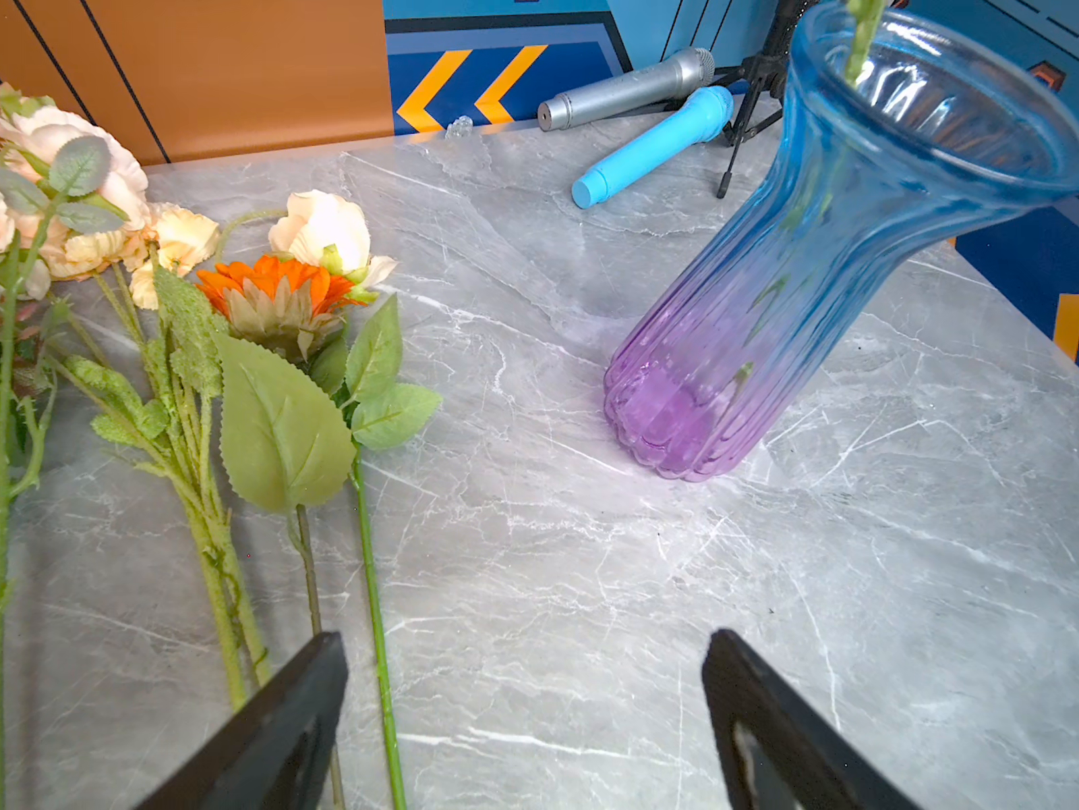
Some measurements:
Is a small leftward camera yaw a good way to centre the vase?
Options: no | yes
no
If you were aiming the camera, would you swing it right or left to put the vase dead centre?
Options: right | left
right
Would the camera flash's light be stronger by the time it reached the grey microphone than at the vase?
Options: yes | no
no
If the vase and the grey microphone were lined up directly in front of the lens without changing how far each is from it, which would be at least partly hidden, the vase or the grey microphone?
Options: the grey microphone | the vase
the grey microphone
